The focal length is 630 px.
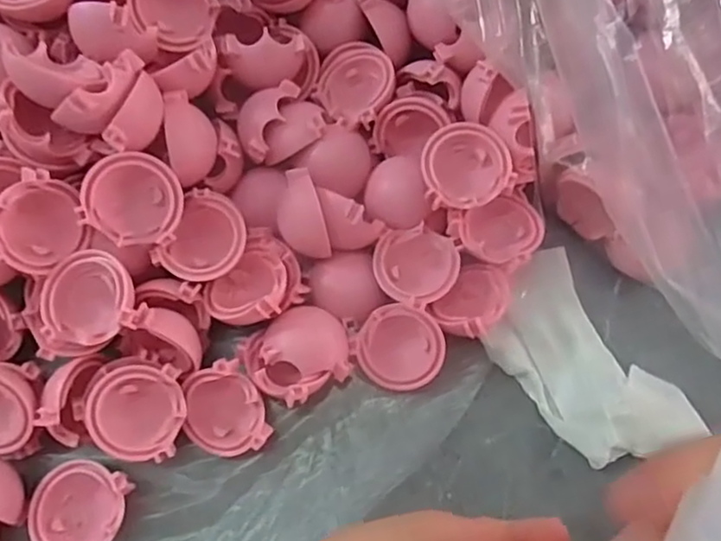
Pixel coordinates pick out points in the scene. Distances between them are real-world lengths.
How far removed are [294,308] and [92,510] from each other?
9.3 centimetres

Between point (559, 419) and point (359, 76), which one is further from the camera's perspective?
point (359, 76)

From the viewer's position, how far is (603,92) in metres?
0.188

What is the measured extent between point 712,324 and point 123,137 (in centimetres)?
19.2

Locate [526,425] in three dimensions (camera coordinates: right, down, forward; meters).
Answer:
(0.058, 0.054, 0.220)

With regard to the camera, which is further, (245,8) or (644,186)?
(245,8)

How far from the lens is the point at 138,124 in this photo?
0.649ft

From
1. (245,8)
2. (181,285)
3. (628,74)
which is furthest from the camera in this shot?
(245,8)

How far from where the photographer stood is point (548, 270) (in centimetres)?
23.0

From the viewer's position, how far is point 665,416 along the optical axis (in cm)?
21.2

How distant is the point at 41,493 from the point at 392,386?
11.8 cm

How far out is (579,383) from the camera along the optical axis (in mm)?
221

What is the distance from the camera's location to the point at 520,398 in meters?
0.222

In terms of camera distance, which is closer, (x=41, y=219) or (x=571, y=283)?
(x=41, y=219)

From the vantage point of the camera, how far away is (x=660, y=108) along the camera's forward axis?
0.614 feet

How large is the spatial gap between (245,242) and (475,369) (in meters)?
0.093

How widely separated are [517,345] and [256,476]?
10.1cm

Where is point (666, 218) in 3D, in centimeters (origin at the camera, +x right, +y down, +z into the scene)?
(9.6, -1.6, 19.6)

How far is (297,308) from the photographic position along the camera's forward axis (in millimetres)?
216

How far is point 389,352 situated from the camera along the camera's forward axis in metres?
0.218

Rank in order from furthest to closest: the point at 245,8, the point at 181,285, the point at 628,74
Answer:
1. the point at 245,8
2. the point at 181,285
3. the point at 628,74

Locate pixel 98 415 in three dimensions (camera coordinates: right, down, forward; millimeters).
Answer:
(-82, 45, 197)

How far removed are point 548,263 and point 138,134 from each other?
0.487 ft
